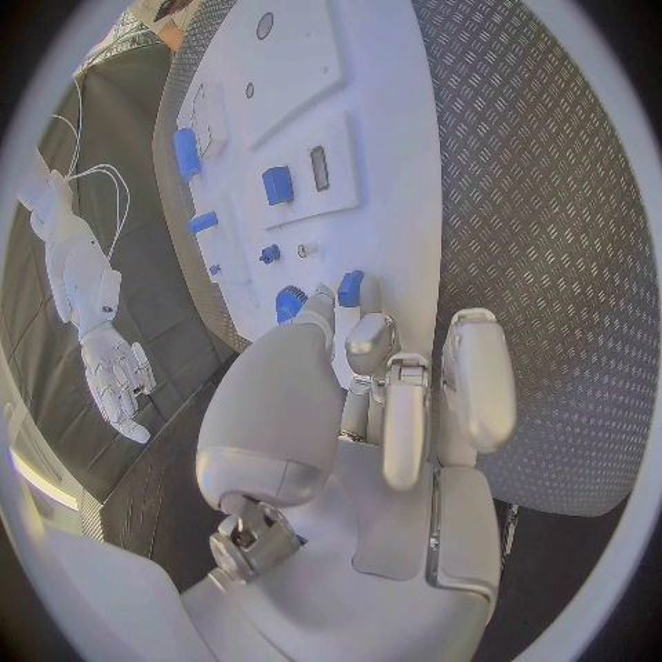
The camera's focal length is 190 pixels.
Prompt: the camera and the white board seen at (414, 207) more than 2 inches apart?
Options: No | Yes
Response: Yes

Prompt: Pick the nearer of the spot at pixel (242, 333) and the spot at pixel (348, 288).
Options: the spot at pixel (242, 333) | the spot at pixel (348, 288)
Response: the spot at pixel (348, 288)

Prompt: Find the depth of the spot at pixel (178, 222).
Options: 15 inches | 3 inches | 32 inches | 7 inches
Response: 15 inches

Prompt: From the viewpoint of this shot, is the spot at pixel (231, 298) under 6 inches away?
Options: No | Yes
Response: No

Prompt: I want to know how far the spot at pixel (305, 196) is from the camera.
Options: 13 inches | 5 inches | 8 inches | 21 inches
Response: 5 inches

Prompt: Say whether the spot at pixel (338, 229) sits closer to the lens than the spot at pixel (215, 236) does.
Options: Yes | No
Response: Yes

